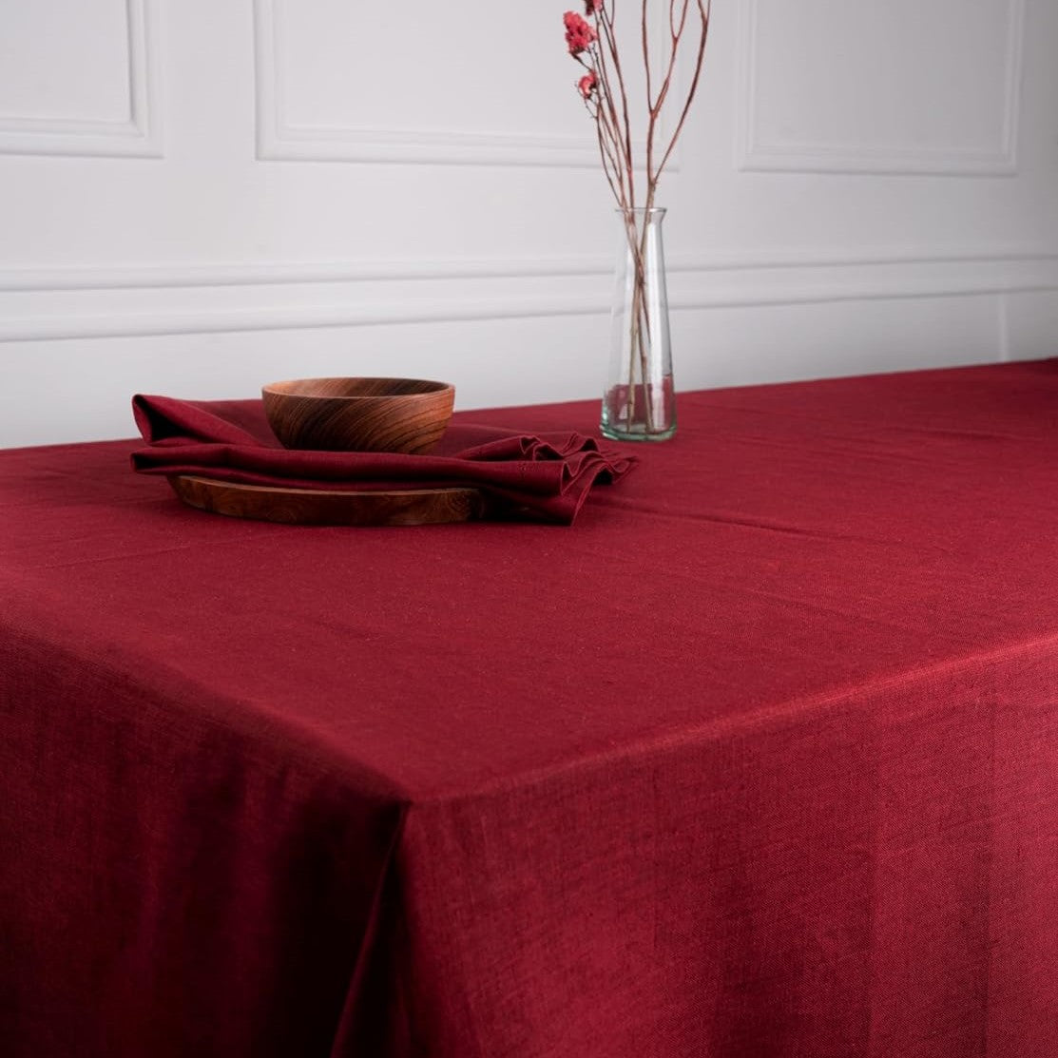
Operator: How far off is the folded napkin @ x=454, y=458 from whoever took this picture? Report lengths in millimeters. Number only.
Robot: 1454
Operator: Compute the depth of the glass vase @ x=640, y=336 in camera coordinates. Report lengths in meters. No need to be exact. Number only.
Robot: 1.76
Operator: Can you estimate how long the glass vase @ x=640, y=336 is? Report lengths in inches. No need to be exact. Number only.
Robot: 7
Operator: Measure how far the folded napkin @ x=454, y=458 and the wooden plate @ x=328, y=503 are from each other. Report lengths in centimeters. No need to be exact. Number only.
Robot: 9
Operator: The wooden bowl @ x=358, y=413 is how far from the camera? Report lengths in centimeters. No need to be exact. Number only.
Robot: 150
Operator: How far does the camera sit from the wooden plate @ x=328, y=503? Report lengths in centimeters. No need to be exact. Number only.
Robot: 142
